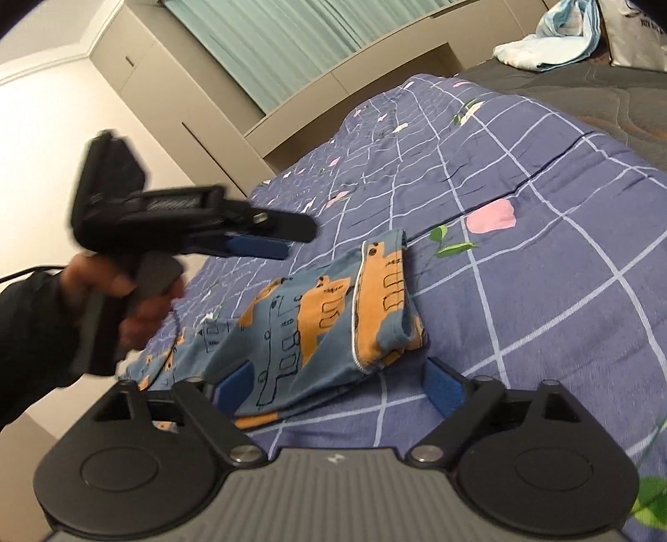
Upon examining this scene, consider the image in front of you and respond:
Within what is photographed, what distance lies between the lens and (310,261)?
13.23 inches

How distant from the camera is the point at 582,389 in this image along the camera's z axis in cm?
8.2

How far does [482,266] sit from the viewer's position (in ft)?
0.548

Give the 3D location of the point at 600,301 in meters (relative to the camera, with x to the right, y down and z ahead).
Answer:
(0.110, 0.005, 0.095)

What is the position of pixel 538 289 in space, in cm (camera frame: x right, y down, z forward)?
(9.7, 0.0, 12.7)

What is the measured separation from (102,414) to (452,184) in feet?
0.983

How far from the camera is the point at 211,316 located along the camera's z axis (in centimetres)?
46.7

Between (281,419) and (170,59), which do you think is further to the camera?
(170,59)

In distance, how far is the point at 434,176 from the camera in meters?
0.303

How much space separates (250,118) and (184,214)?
2173mm

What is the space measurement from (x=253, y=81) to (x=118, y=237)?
7.690ft

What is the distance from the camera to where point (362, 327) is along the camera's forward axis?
16.5 cm

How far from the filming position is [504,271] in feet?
0.501

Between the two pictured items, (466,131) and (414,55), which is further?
(414,55)

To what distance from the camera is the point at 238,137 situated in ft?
5.684

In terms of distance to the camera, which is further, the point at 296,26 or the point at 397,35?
the point at 296,26

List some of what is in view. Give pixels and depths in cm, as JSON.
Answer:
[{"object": "purple checked bedspread", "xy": [520, 249], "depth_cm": 15.6}, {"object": "green curtain", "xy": [291, 37], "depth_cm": 162.1}, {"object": "blue pants", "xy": [325, 316], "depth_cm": 20.0}]

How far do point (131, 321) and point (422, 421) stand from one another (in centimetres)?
18.7
